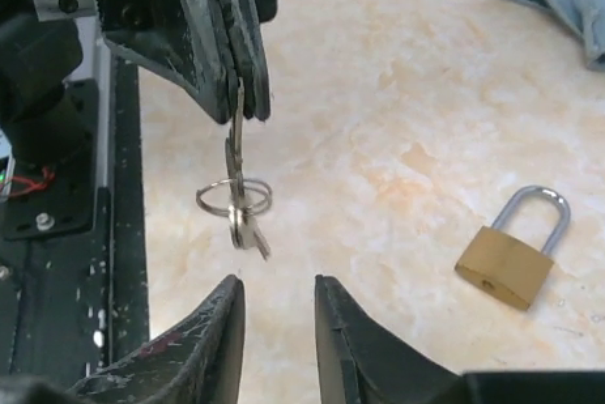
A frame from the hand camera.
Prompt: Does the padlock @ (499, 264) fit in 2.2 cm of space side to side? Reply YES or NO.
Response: NO

